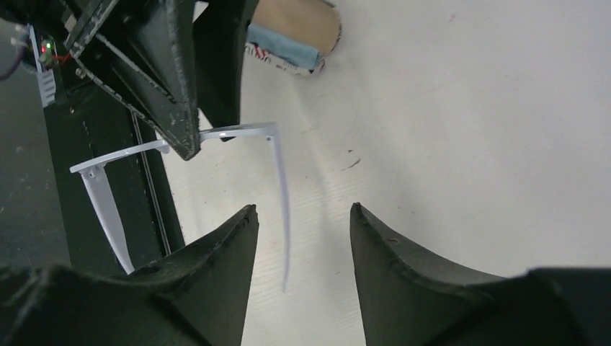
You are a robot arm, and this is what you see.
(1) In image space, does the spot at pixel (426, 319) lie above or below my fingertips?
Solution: below
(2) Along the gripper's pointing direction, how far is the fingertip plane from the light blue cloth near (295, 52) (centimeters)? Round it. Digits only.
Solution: 28
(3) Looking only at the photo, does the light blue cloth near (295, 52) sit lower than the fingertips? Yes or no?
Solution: no
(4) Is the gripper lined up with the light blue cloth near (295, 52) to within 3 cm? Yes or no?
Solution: no
